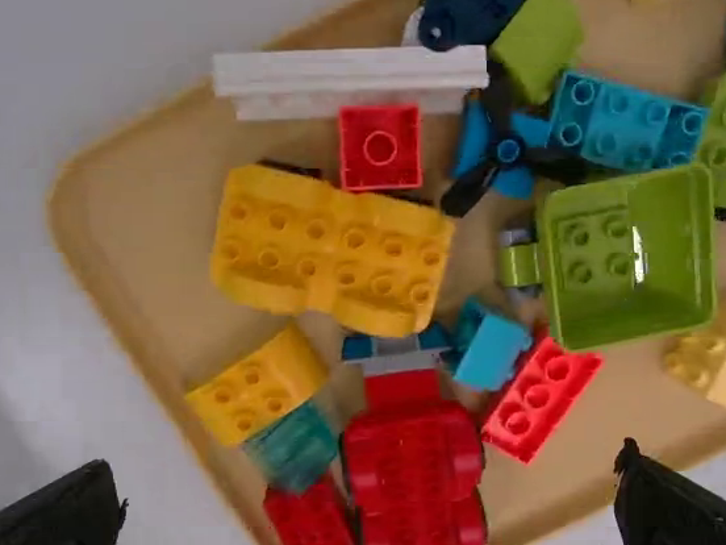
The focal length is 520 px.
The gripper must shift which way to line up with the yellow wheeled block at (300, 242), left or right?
My answer: left.

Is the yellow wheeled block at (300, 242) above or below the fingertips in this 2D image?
The yellow wheeled block at (300, 242) appears above the fingertips in the 2D image.

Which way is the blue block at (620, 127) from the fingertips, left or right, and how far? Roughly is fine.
Estimate: 10 cm right.

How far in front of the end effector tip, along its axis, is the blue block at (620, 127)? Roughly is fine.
Around 15 cm to go.

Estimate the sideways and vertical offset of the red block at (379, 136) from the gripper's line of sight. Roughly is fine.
0 cm right and 4 cm up should do it.

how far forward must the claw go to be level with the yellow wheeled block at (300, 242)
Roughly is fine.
13 cm ahead.

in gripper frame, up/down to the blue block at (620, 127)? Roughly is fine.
Approximately 4 cm up.

